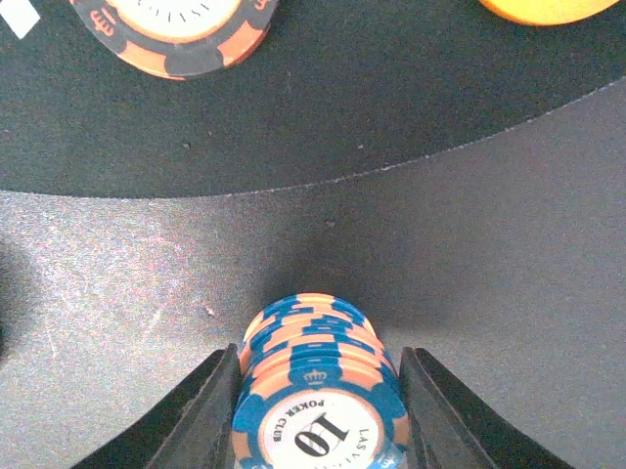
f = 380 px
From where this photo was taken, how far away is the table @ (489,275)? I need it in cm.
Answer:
About 10.7 cm.
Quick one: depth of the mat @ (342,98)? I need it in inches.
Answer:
About 3.5 in.
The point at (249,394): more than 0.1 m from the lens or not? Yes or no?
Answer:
No.
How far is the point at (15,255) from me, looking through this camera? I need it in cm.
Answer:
About 10.1 cm.
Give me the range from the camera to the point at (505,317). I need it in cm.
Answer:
About 11.2 cm.
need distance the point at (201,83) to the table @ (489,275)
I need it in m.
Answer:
About 0.090 m.
